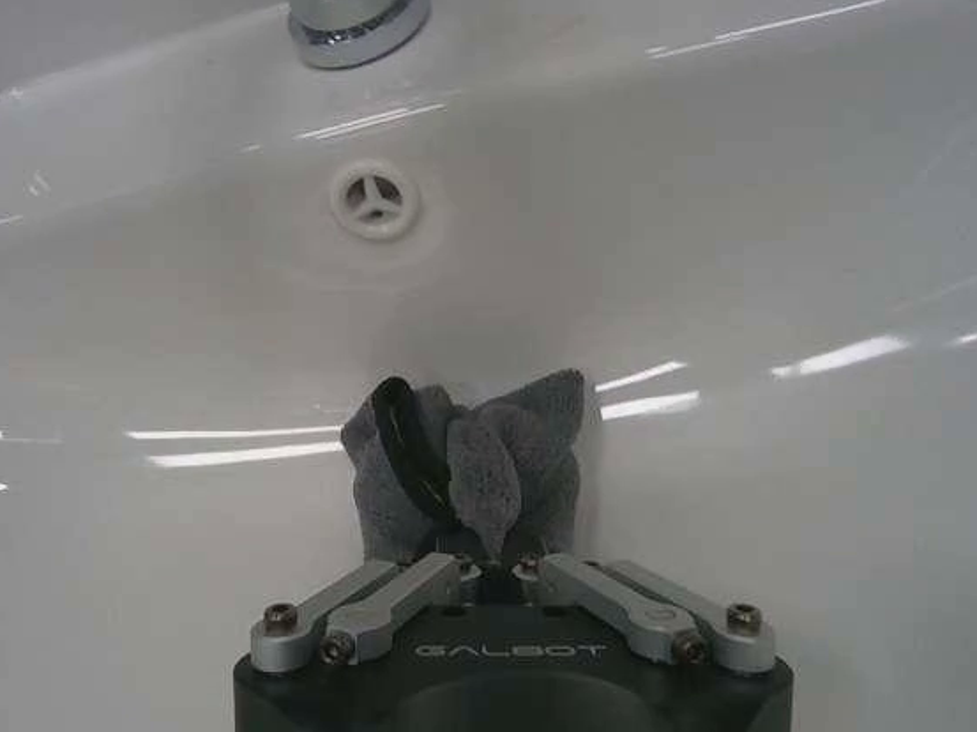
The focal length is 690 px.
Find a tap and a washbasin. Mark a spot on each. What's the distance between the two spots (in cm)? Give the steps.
Tap: pixel (357, 9), depth ≈ 21.9 cm
Washbasin: pixel (718, 188), depth ≈ 21.1 cm
Offset in the image plane ≈ 12.7 cm
Depth offset = 21.9 - 21.1 = 0.8 cm
Straight-line distance = √(offset in the image plane² + depth offset²) = √(12.7² + 0.8²) = 12.7 cm
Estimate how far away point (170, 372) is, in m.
0.273
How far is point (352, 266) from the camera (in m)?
0.238
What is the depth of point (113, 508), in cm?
28.4
